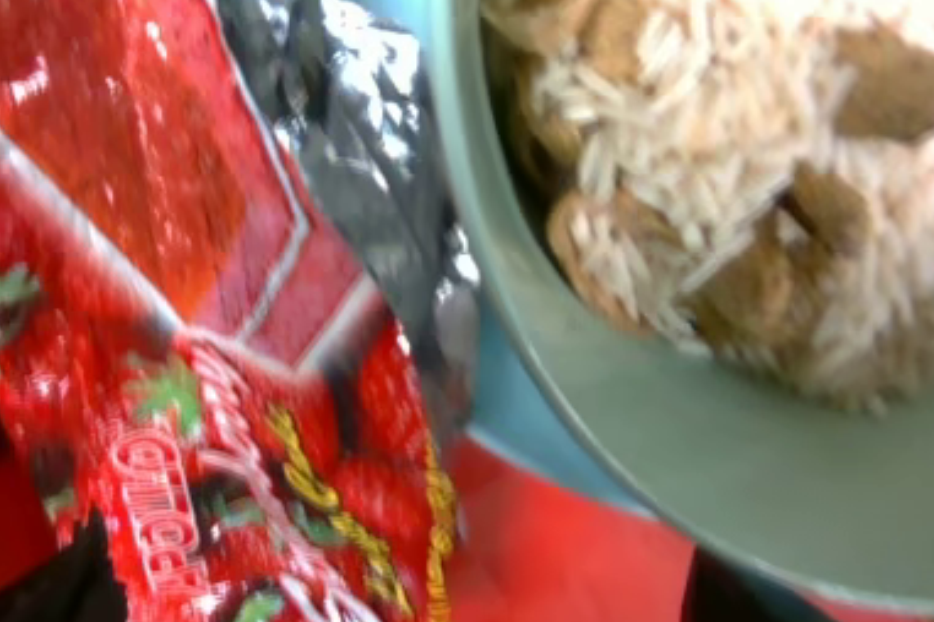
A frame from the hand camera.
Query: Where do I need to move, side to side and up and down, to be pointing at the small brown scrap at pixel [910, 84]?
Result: 5.6cm right and 5.6cm up
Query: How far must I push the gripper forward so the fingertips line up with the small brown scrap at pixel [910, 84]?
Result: 1.7cm
